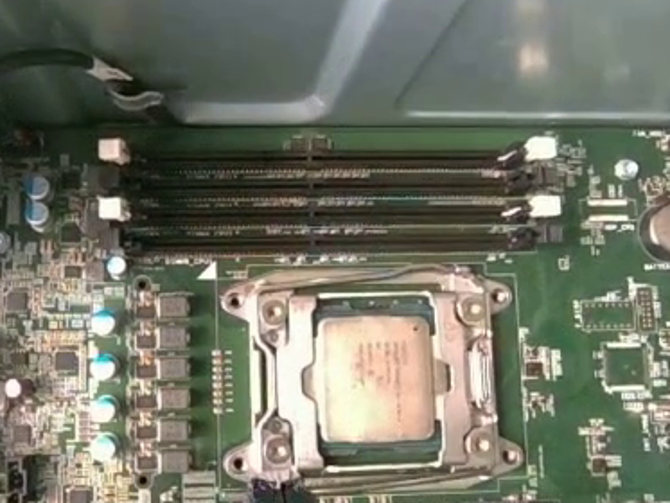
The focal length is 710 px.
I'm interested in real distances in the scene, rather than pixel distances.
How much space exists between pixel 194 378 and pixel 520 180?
13.5cm

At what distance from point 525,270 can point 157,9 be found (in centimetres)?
16.0

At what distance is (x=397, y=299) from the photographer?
0.843 ft

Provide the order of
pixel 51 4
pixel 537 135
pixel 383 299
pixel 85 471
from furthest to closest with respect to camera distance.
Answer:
pixel 537 135
pixel 383 299
pixel 85 471
pixel 51 4

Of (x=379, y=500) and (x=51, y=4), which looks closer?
(x=51, y=4)

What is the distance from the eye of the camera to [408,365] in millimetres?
249

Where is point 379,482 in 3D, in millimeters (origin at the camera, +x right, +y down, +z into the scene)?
(15, 79, 244)

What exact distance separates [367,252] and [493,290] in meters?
0.048

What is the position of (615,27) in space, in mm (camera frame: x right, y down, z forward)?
(76, -61, 208)

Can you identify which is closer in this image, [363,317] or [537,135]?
[363,317]

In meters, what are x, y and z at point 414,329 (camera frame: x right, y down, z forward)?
(0.027, 0.027, 0.251)

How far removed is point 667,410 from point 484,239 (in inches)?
3.48

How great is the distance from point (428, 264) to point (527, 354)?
0.160 feet

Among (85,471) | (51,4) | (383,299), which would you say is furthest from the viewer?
(383,299)

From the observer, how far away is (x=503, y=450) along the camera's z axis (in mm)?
256

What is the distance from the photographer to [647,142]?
28.8 centimetres

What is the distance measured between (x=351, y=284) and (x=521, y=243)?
2.47 inches

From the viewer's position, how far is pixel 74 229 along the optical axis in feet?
0.801

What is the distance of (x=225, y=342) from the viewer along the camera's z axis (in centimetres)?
24.7

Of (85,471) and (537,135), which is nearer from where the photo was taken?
(85,471)

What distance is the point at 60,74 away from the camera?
0.694 feet

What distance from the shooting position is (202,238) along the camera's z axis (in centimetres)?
24.9

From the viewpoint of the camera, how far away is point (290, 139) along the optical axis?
26.3 cm
